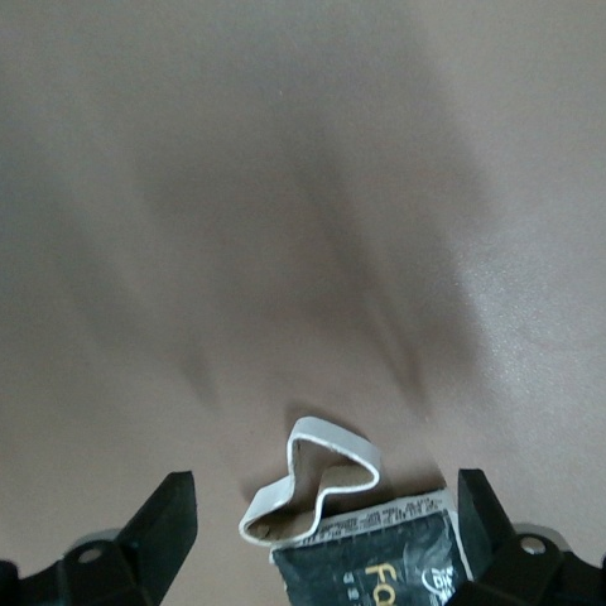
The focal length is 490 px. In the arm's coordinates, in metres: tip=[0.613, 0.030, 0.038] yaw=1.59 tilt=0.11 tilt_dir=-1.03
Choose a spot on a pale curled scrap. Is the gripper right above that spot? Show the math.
Pale curled scrap: pixel (312, 474)
Where the gripper would land: (338, 443)
Gap right in the picture ≈ -0.013 m
Gap up in the picture ≈ -0.019 m
Picture right, in the arm's axes = (cos(yaw), sin(yaw)) = (cos(1.59), sin(1.59)) = (-0.019, 1.000)
Picture up, in the arm's axes = (-sin(yaw), cos(yaw)) = (-1.000, -0.019)
Move = gap right × picture right + gap up × picture up = -0.013 × (-0.019, 1.000) + (-0.019) × (-1.000, -0.019) = (0.019, -0.013) m
Goal = tip + move = (0.613, 0.030) + (0.019, -0.013) = (0.632, 0.017) m
Length of the move = √(0.019² + (-0.013)²) = 0.023 m
Lined up (within 0.02 m)? 0.023 ≥ 0.02, so no
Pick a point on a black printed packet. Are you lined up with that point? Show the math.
Black printed packet: pixel (369, 561)
Where the gripper would land: (338, 443)
Gap right in the picture ≈ 0.012 m
Gap up in the picture ≈ -0.041 m
Picture right, in the arm's axes = (cos(yaw), sin(yaw)) = (cos(1.59), sin(1.59)) = (-0.019, 1.000)
Picture up, in the arm's axes = (-sin(yaw), cos(yaw)) = (-1.000, -0.019)
Move = gap right × picture right + gap up × picture up = 0.012 × (-0.019, 1.000) + (-0.041) × (-1.000, -0.019) = (0.041, 0.013) m
Goal = tip + move = (0.613, 0.030) + (0.041, 0.013) = (0.654, 0.043) m
Length of the move = √(0.041² + 0.013²) = 0.043 m
Lined up (within 0.02 m)? 0.043 ≥ 0.02, so no
